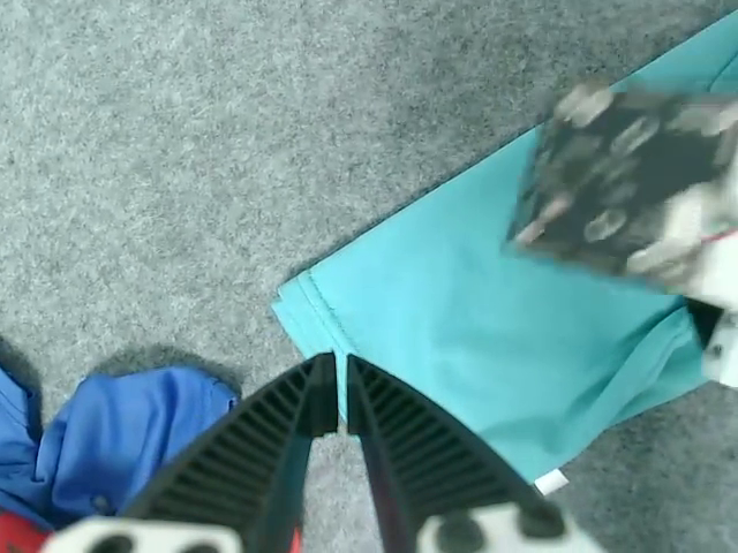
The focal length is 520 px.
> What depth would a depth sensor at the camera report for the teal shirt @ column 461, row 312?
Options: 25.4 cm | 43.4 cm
25.4 cm
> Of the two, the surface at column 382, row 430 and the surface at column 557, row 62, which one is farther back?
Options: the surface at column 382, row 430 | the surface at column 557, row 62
the surface at column 557, row 62
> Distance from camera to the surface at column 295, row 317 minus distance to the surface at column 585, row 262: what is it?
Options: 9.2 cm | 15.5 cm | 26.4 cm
15.5 cm
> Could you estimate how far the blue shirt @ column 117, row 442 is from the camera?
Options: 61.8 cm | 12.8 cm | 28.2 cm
28.2 cm
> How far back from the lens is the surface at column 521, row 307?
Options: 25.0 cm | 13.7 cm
25.0 cm
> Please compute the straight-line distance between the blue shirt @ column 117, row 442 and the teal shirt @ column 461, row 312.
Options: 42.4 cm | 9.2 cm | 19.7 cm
19.7 cm
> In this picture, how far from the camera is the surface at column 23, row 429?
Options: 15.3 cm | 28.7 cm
28.7 cm
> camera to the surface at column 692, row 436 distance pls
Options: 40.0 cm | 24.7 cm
24.7 cm
